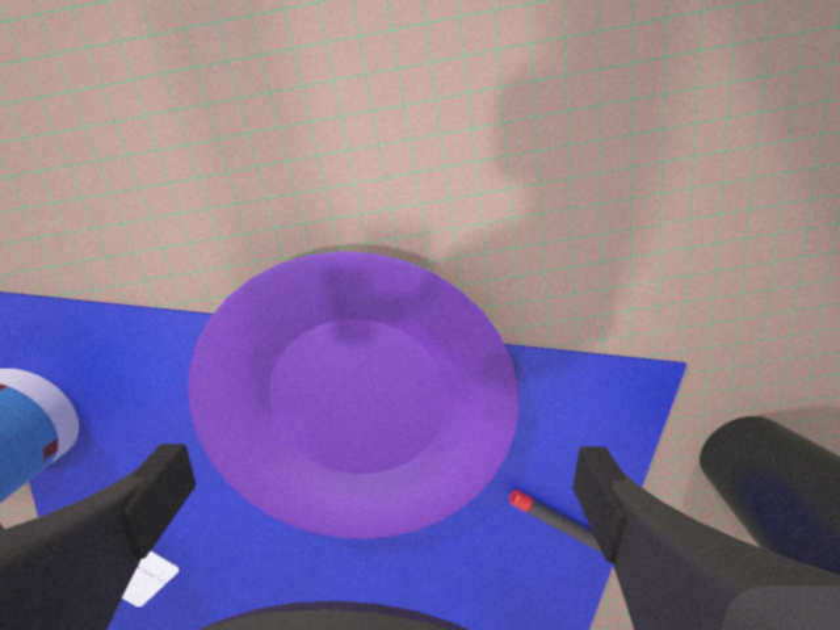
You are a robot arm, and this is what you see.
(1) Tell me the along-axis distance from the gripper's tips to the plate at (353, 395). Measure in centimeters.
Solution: Approximately 12.6cm.
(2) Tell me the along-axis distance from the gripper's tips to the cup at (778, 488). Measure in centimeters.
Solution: Approximately 8.2cm.
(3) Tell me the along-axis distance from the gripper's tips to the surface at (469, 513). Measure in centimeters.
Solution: Approximately 12.9cm.
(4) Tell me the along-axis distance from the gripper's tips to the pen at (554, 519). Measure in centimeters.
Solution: Approximately 12.0cm.
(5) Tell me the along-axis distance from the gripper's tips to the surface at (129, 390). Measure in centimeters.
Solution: Approximately 12.9cm.
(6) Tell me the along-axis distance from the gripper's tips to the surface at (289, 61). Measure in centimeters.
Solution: Approximately 13.8cm.
